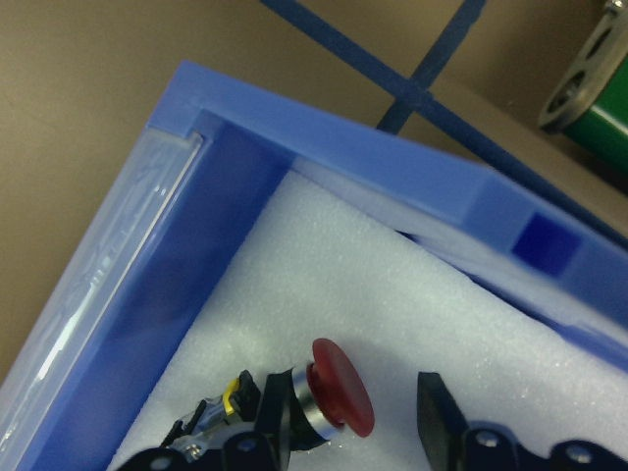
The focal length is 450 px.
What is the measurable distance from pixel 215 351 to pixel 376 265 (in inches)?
3.01

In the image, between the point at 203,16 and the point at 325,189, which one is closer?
the point at 325,189

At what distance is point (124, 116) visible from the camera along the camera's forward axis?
215mm

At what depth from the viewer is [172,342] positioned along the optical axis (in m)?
0.188

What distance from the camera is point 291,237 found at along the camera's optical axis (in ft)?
0.622

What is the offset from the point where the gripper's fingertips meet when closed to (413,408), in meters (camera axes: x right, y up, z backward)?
(0.028, -0.015, -0.032)

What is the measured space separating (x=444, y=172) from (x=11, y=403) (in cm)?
17.6

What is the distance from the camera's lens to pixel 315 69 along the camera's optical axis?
8.39 inches

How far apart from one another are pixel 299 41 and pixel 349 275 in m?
0.112

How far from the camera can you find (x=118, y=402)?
0.180 metres

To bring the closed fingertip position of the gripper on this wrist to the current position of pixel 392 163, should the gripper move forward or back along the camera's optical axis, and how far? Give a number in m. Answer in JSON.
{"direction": "back", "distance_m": 0.068}

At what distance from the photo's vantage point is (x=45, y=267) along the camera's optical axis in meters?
0.220

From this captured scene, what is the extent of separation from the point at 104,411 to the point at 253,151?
116 millimetres

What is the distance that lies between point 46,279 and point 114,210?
0.281ft

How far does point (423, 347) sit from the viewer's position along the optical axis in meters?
0.191

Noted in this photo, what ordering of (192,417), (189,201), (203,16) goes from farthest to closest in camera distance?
(203,16) → (192,417) → (189,201)

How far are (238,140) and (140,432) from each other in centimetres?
13.1

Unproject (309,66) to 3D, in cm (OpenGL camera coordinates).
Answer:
(-0.3, 8.0, -21.3)

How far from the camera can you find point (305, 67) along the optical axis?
0.699 feet

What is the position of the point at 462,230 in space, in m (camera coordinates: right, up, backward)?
(0.026, 0.001, -0.080)

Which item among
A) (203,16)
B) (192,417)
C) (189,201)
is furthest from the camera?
(203,16)

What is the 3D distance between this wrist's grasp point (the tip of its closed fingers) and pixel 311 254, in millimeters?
60

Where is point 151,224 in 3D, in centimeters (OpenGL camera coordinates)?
(-5.5, 0.4, -15.3)

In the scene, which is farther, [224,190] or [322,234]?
[322,234]

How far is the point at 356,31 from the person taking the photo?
21.2 cm

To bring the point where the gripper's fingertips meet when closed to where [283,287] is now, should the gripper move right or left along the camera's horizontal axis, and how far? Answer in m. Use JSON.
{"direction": "left", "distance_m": 0.026}
